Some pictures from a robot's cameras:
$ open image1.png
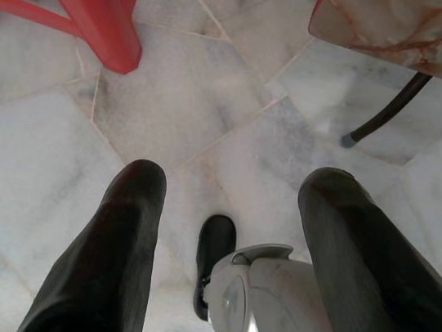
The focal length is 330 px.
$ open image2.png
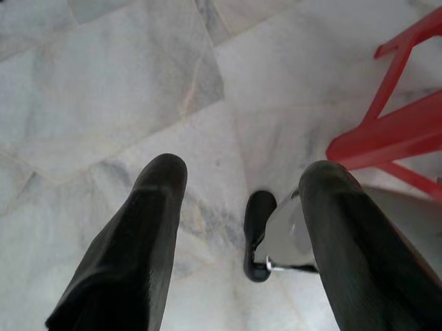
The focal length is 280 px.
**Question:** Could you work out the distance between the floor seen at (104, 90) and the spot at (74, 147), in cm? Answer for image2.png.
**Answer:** 15.4

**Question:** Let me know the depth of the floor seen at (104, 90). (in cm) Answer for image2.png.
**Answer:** 67.7

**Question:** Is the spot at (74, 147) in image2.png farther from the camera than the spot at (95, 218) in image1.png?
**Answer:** yes

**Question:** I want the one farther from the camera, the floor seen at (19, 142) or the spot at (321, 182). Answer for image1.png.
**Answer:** floor seen at (19, 142)

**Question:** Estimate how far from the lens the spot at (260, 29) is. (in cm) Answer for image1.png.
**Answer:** 67.5

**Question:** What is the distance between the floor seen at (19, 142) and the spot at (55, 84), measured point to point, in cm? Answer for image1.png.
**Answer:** 13.2

